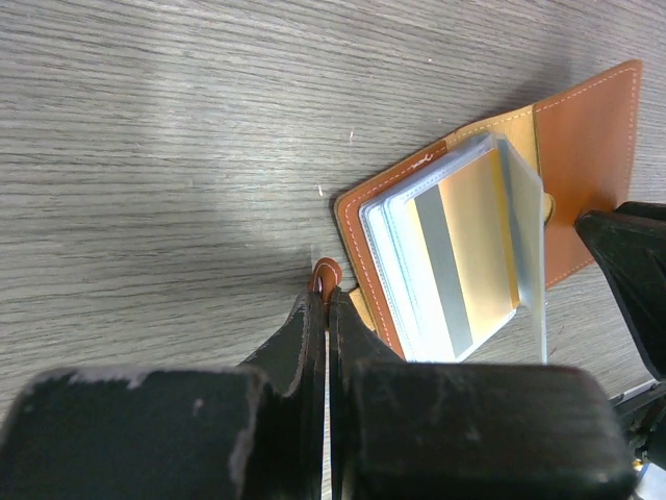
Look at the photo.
[INFO] measured depth of point (208,35) (mm): 116
[INFO] depth reading for point (62,52) (mm): 101
[INFO] point (647,126)-point (263,177) closer to camera: point (263,177)
[INFO] point (23,375) distance from viewpoint (mm): 116
[INFO] nearer of point (230,281) and point (79,84): point (79,84)
